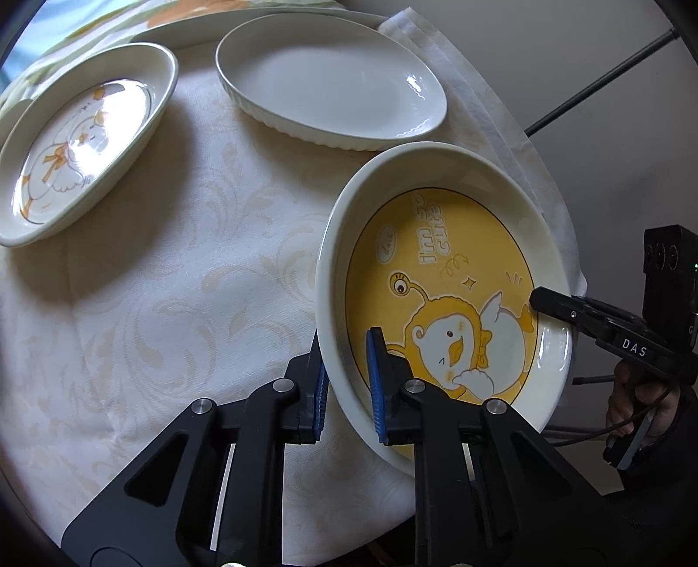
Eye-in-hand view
Can you measure the spot at (391,281) to the spot at (256,462)?
a. 10 cm b. 7 cm
a
Give me the depth of the spot at (189,177).
a. 12 cm b. 17 cm
a
Do you think the spot at (558,193) or the spot at (376,251) is closer to the camera?
a. the spot at (558,193) b. the spot at (376,251)
b
Find the depth of the spot at (521,68).
a. 24 cm b. 41 cm
b
